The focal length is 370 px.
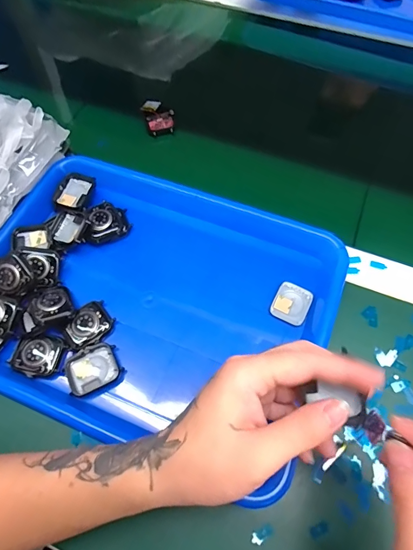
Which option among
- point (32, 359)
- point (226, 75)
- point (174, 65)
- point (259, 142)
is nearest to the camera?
point (32, 359)

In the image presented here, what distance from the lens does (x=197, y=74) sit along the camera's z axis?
0.95 meters

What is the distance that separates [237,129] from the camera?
3.494 ft

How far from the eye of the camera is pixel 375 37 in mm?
594

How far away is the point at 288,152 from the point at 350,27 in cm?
52.2

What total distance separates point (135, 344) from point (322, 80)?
95.9 centimetres

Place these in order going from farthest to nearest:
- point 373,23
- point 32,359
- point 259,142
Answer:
point 259,142 → point 373,23 → point 32,359

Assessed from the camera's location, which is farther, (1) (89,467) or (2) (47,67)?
(2) (47,67)

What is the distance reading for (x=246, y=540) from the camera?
277 mm

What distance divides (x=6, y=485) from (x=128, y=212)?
0.27 meters

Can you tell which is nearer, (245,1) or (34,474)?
(34,474)

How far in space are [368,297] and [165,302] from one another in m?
0.20

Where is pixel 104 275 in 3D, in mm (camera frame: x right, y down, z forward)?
(-107, 1, 386)

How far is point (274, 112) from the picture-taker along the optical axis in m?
1.05

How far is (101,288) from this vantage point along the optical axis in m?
0.38

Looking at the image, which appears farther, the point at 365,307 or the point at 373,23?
the point at 373,23

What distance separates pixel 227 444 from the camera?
20.3 centimetres

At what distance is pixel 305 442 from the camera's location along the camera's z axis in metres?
0.20

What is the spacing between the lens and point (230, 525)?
0.28 meters

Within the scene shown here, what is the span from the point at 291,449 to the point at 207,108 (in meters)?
0.97

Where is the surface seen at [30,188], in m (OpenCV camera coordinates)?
(-0.187, -0.092, 0.395)

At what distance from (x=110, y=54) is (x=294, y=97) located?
0.54m

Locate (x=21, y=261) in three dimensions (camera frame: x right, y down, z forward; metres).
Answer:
(-0.172, -0.012, 0.346)
